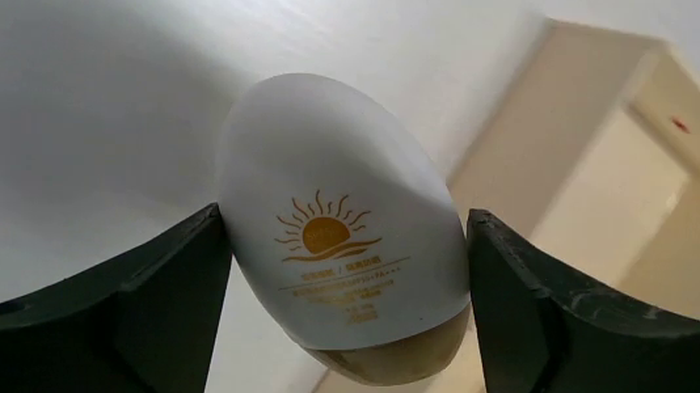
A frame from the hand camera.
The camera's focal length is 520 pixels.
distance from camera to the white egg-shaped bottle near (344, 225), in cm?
About 12 cm
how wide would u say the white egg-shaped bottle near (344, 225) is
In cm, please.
About 6 cm
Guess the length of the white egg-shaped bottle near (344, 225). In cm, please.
About 9 cm
